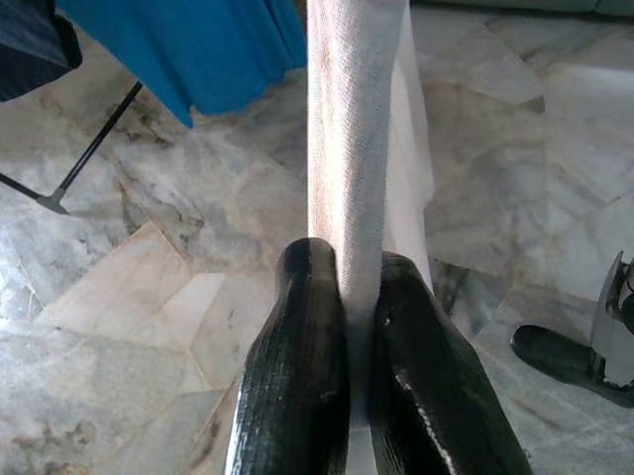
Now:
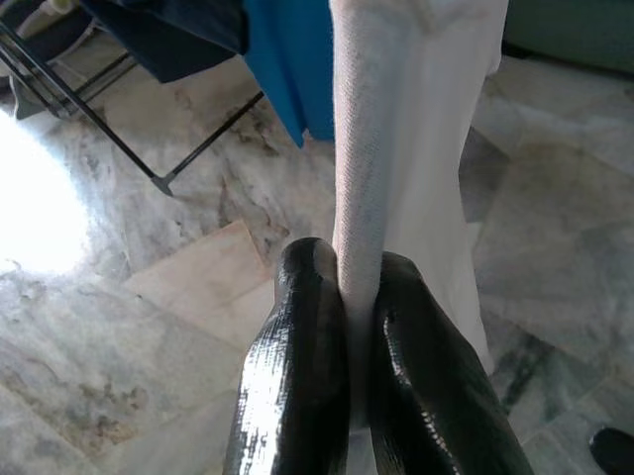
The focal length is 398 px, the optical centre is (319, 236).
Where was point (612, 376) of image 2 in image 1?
[518, 281]
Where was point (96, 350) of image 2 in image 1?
[23, 398]
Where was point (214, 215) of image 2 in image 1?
[120, 223]
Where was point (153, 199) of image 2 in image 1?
[45, 222]
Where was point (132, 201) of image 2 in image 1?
[21, 229]
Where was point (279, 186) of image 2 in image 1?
[182, 178]
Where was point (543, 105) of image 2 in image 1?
[418, 48]
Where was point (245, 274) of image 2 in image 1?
[168, 276]
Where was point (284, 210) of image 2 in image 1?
[193, 201]
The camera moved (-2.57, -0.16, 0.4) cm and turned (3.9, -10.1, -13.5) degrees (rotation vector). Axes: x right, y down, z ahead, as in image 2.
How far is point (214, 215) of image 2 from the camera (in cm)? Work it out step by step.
Same point in image 1: (120, 223)
Lens distortion: small
Corrected for the turn = (120, 223) rotated by (-3.9, 10.1, 13.5) degrees = (206, 215)
Disparity in x = 206 - 214 = -8 px, too small to triangulate
Depth by eye: about 104.6 cm
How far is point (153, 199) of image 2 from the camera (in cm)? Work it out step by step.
Same point in image 1: (45, 222)
Lens distortion: small
Corrected for the turn = (45, 222) rotated by (-3.9, 10.1, 13.5) degrees = (145, 199)
Disparity in x = 145 - 153 = -8 px, too small to triangulate
Depth by eye: about 113.4 cm
